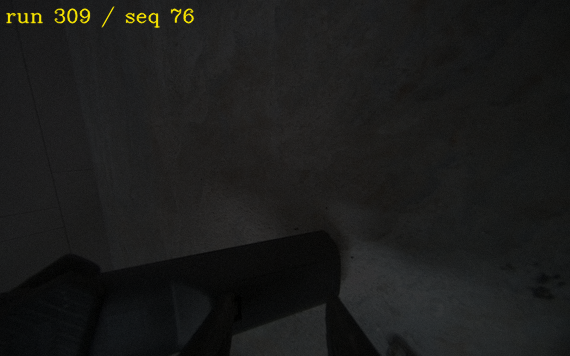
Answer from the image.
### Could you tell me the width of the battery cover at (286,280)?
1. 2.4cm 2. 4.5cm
1

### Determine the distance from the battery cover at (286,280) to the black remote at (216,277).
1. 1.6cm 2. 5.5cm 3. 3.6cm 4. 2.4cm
3

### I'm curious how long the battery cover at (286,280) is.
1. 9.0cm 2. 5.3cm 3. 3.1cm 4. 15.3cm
2

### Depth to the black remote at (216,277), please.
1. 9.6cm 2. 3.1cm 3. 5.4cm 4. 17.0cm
1

